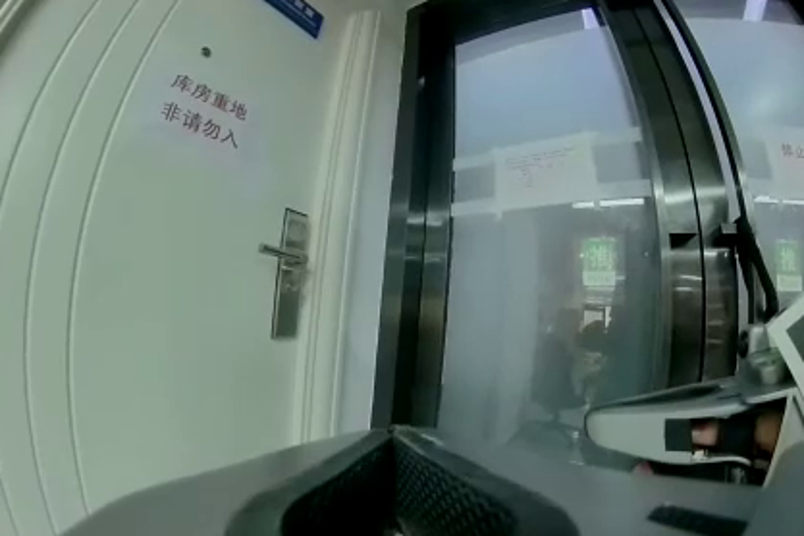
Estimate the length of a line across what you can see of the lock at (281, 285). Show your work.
Real size ≈ 32.8 cm
Opposite edges: (279, 338), (286, 209)
Apparent size = √((286 − 279)² + (338 − 209)²) = 129 px
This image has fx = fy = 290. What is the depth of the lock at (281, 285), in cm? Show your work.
Distance from the camera = focal length × real size ÷ apparent size = 290 × 32.8 ÷ 129 = 73.7 cm
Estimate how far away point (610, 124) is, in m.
0.685
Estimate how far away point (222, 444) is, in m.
0.570
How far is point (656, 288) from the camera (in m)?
0.594
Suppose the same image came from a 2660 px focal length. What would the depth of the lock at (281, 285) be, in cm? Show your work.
Distance from the camera = focal length × real size ÷ apparent size = 2660 × 32.8 ÷ 129 = 676.3 cm
